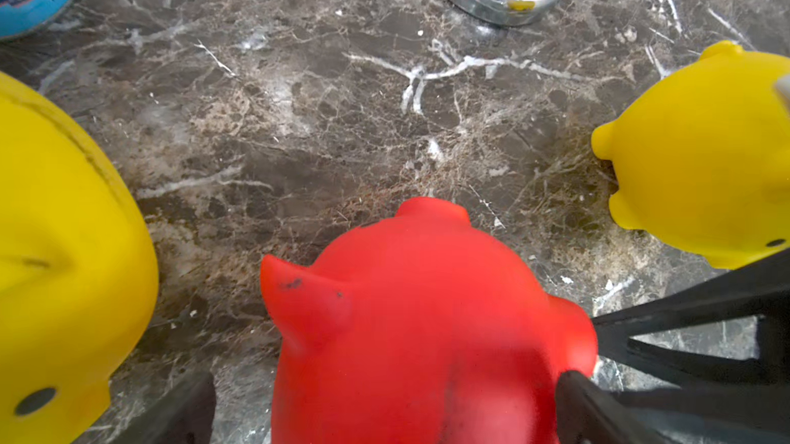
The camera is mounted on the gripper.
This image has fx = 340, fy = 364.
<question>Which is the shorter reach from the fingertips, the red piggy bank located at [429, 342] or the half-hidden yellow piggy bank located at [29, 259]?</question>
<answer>red piggy bank</answer>
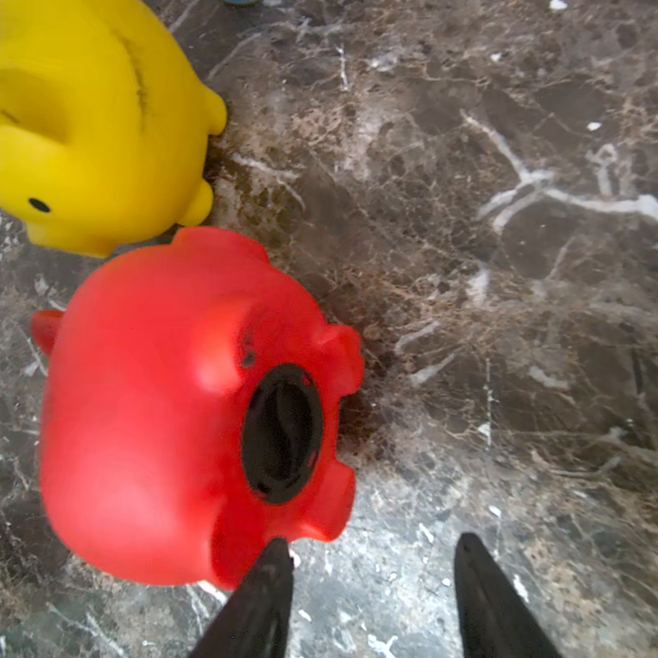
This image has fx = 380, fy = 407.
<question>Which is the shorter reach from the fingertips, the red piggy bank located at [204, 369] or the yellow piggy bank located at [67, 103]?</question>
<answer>red piggy bank</answer>
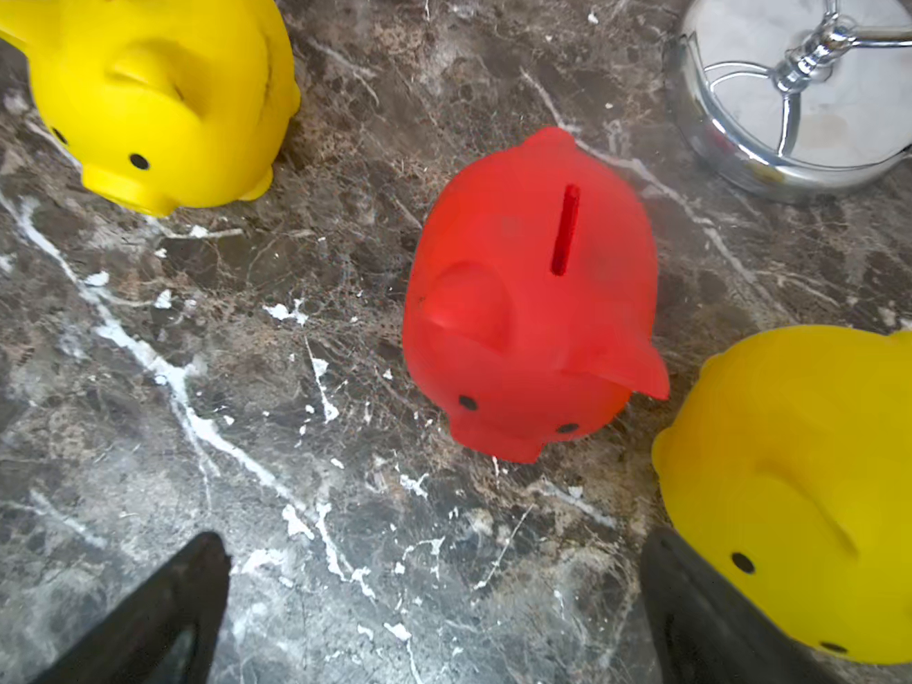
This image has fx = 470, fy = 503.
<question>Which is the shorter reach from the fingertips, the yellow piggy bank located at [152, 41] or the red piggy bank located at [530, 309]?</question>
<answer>red piggy bank</answer>
